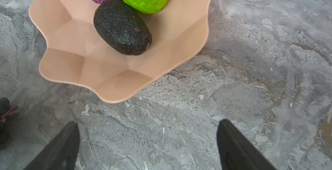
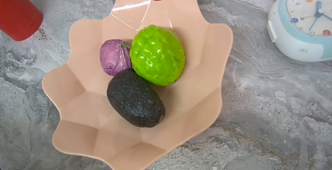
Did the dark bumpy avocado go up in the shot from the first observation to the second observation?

No

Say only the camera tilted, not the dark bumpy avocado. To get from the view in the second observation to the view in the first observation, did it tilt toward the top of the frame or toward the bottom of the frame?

Toward the bottom of the frame

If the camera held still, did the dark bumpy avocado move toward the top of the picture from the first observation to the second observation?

No

